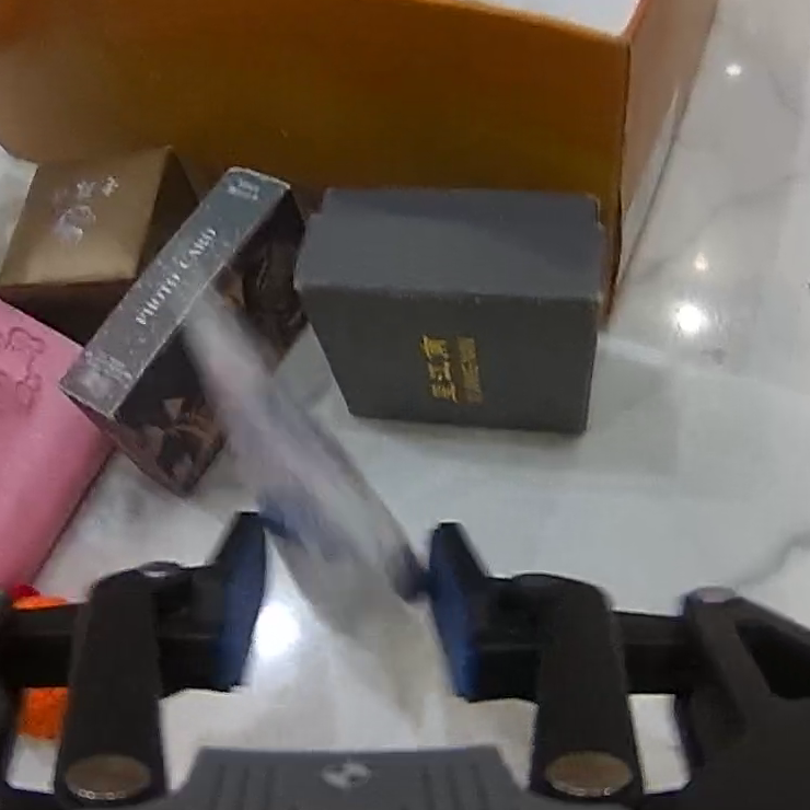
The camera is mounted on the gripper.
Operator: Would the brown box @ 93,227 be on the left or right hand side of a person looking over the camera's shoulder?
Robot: Left
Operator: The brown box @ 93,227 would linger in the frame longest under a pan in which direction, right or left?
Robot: Left
